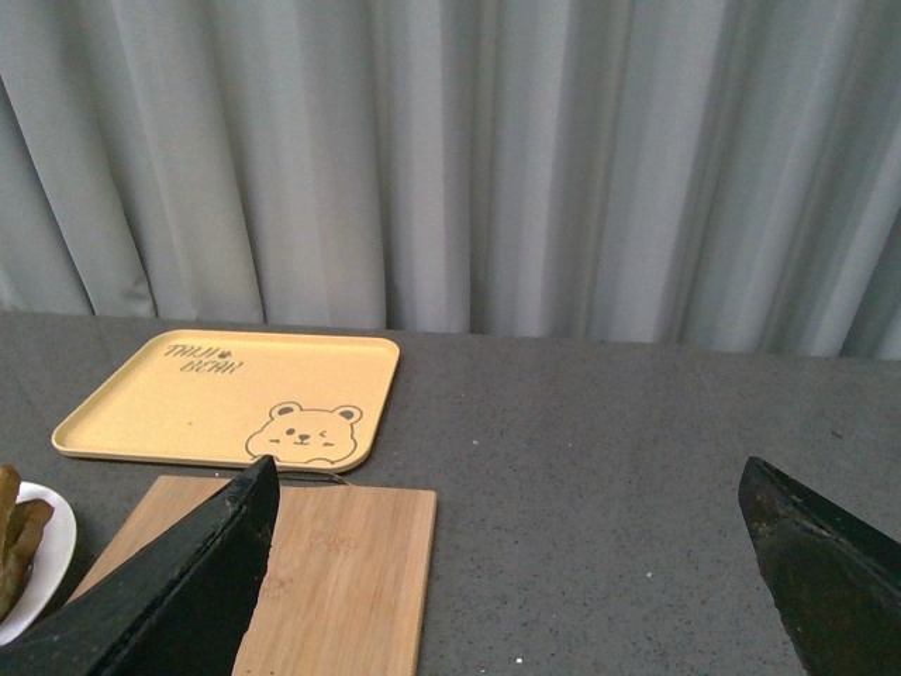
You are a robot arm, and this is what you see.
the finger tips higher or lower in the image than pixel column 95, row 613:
higher
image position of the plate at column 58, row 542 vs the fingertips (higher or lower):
lower
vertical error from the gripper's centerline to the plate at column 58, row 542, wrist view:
down 259 millimeters
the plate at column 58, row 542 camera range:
406 millimeters
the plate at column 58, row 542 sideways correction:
left 296 millimeters
